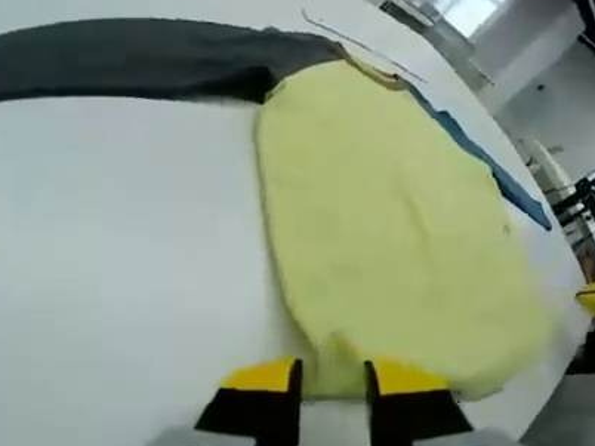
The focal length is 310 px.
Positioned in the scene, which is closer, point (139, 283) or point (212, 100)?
point (139, 283)

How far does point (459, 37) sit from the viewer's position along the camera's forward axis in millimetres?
2133

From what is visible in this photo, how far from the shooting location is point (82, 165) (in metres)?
0.133

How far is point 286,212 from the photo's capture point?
18.0cm

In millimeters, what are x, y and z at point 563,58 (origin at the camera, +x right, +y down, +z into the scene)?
(4203, -2750, 3127)

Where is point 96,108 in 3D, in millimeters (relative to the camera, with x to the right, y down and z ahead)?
(-125, -69, 153)

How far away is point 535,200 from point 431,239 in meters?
0.515

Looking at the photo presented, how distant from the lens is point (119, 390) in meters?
0.093

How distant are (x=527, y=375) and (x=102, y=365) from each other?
33.2 cm

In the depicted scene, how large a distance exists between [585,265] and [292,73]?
2057mm

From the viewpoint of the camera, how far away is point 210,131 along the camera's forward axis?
0.620ft

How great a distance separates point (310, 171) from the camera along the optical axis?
0.689 ft

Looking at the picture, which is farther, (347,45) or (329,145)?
(347,45)

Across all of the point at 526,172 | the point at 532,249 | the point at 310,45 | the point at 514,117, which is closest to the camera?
the point at 310,45

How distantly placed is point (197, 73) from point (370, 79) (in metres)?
0.247

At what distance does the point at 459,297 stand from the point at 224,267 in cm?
18.2

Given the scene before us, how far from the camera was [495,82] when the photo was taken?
3.346 metres

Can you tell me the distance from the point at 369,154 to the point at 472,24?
5.774m

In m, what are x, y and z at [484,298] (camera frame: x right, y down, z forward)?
(0.166, 0.068, 0.237)

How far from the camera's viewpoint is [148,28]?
21.6 centimetres

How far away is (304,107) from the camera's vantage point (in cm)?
24.8

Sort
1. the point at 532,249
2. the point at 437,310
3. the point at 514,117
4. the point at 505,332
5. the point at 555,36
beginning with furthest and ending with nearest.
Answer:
the point at 514,117 → the point at 555,36 → the point at 532,249 → the point at 505,332 → the point at 437,310

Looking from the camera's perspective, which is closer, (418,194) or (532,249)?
(418,194)
